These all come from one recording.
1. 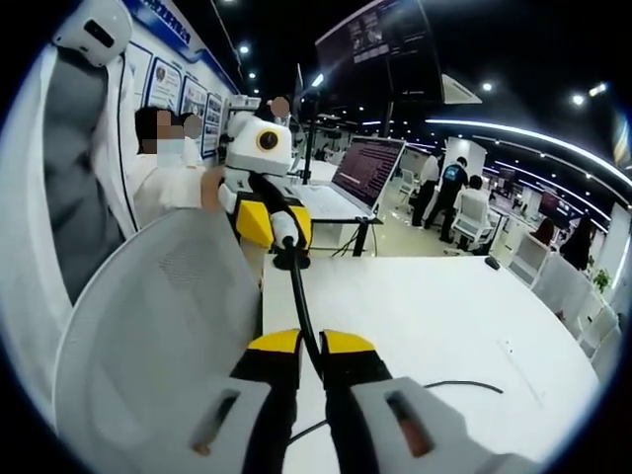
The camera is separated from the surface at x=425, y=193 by 11 feet.
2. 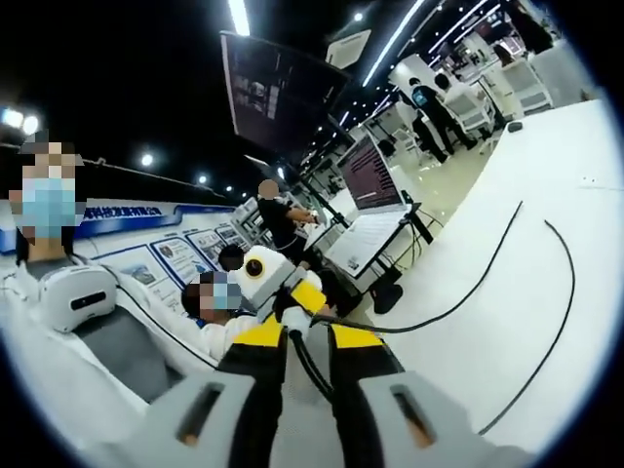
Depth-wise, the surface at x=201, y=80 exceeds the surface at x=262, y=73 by 4 feet.
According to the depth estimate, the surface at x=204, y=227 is 10 feet from the camera.
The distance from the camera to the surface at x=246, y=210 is 14 feet.
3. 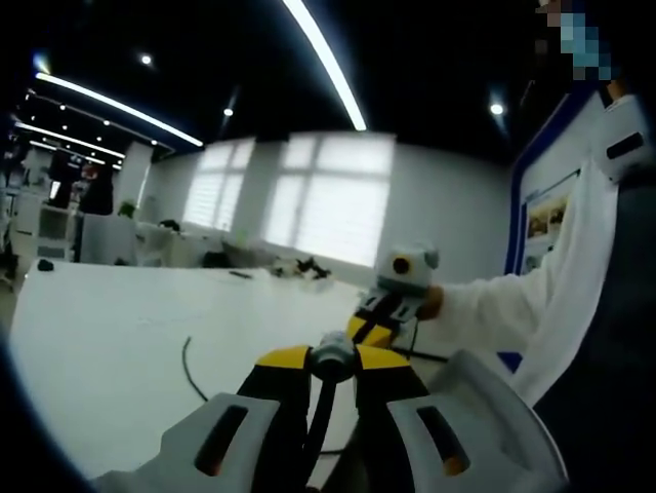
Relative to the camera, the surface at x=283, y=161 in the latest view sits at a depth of 10 feet.
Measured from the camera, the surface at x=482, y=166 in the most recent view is 7 feet away.
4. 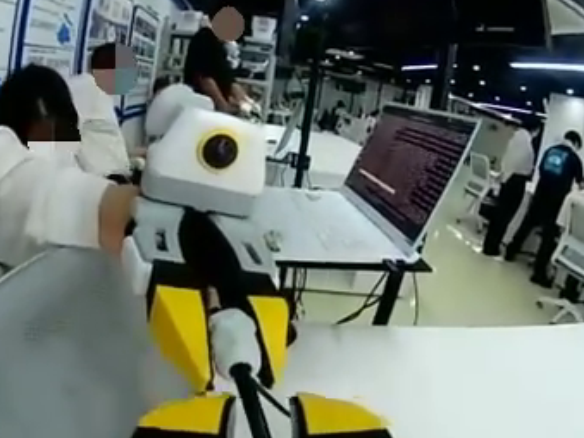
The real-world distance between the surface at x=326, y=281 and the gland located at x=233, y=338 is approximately 6 feet.
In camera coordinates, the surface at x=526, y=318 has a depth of 7 feet.
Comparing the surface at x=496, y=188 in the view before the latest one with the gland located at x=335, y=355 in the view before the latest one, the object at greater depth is the surface at x=496, y=188 in the view before the latest one.
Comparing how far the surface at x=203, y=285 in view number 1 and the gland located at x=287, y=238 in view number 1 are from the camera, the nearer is the gland located at x=287, y=238 in view number 1.
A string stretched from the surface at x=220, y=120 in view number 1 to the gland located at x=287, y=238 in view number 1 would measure 14 feet.
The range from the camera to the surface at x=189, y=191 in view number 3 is 12 feet.
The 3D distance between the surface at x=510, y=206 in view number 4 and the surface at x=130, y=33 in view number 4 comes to 13 feet.
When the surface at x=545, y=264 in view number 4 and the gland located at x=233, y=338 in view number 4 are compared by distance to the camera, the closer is the gland located at x=233, y=338 in view number 4.
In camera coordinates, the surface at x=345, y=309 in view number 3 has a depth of 4 feet.
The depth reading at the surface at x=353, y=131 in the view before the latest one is 9 feet.
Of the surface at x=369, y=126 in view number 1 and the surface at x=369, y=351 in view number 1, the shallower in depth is the surface at x=369, y=351 in view number 1.
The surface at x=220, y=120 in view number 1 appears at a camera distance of 11 feet.
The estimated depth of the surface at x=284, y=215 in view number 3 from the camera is 10 feet.
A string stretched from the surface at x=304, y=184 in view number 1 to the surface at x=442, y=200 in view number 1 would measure 10 feet.
